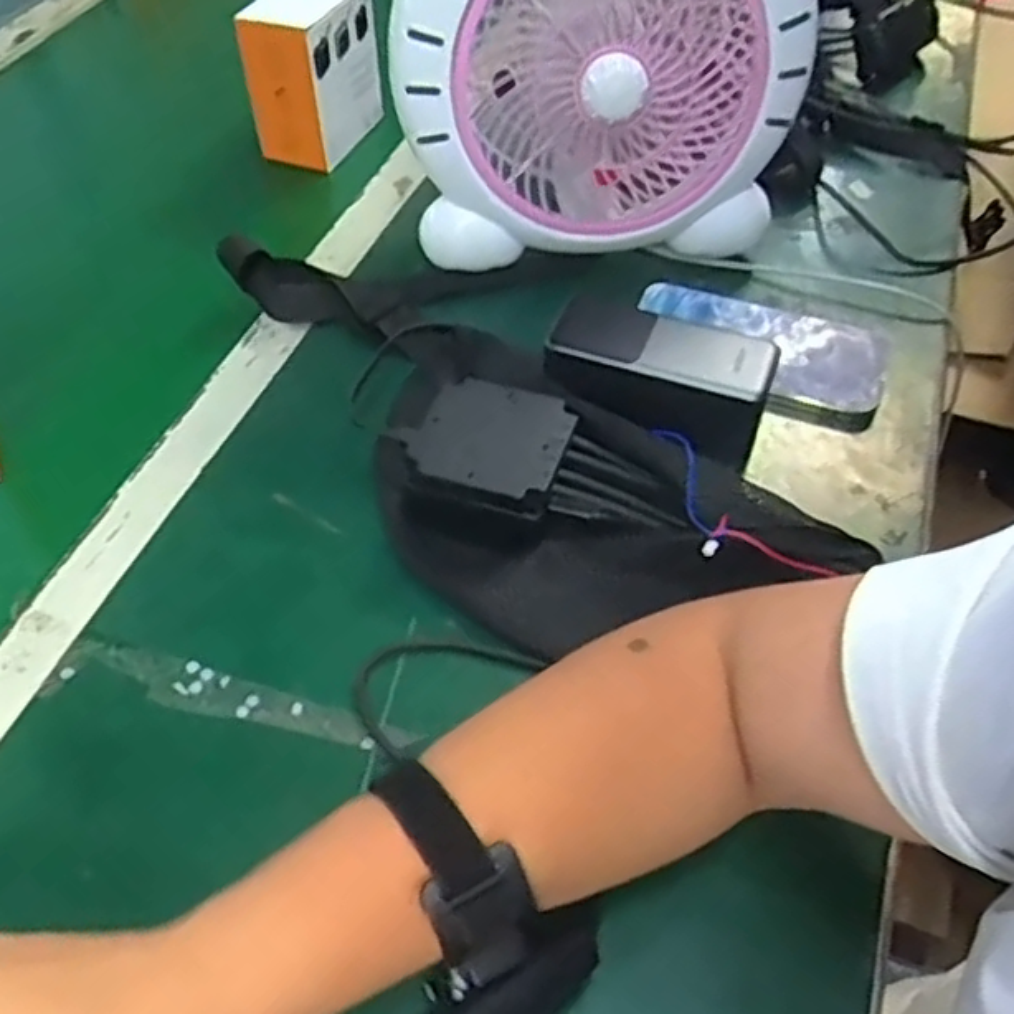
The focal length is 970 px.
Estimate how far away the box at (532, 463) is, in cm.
51.9
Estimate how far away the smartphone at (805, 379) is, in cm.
62.2
